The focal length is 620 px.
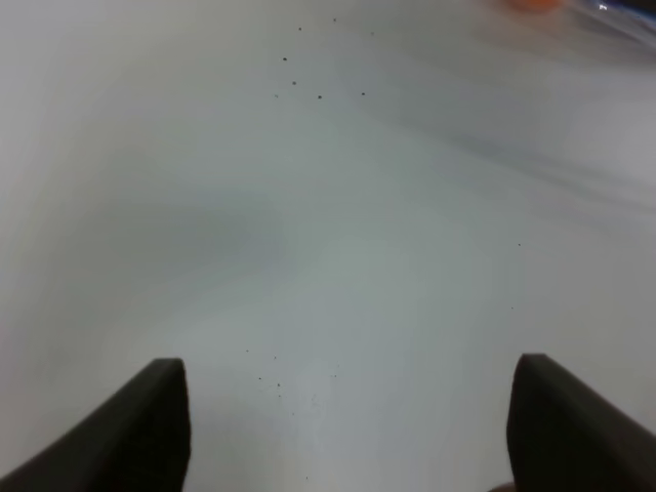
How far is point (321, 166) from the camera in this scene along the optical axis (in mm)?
444

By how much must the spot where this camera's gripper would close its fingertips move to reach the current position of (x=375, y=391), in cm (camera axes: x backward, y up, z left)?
(-24.5, -5.3, -2.1)

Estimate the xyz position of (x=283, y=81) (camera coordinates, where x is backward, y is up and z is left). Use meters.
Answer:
(-0.480, 0.130, 0.039)

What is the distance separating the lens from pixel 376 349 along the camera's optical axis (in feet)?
1.250

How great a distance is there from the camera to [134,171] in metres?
0.429

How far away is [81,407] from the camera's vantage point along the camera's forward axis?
0.350 meters

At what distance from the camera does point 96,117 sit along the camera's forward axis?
0.448 metres

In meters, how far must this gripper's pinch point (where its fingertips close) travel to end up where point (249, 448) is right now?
0.242

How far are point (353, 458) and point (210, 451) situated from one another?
3.11 inches

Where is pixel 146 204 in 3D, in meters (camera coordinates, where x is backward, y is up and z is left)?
(-0.416, 0.030, 0.125)

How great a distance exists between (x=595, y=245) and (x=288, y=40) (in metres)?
0.281

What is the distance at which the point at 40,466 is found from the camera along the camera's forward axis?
0.084 metres

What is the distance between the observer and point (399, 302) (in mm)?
398

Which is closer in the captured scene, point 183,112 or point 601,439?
point 601,439

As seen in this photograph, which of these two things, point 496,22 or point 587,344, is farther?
point 496,22

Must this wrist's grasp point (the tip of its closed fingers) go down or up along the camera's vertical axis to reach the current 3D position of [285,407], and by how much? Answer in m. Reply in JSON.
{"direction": "down", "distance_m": 0.061}

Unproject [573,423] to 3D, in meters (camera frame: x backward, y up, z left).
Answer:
(-0.095, -0.026, -0.036)

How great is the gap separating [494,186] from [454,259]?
0.072 meters

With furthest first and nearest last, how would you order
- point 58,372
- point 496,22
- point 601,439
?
point 496,22 → point 58,372 → point 601,439

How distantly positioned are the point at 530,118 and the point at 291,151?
0.189m

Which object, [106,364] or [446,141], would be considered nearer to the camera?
[106,364]

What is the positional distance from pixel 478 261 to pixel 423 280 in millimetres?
41

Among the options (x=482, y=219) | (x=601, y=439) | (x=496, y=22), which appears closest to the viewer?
(x=601, y=439)

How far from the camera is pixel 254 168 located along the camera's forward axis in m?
0.438

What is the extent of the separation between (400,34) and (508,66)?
3.64 inches

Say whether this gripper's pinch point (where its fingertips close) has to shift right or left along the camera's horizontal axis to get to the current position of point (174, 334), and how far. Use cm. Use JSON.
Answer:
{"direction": "left", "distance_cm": 9.9}

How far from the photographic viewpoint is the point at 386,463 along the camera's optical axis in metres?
0.349
